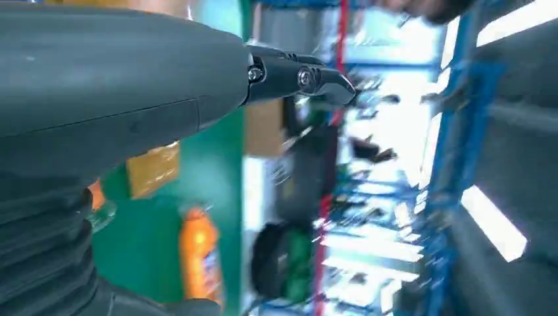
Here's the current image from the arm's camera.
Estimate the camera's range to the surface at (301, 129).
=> 81.8 cm
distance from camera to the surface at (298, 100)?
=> 79.4 cm
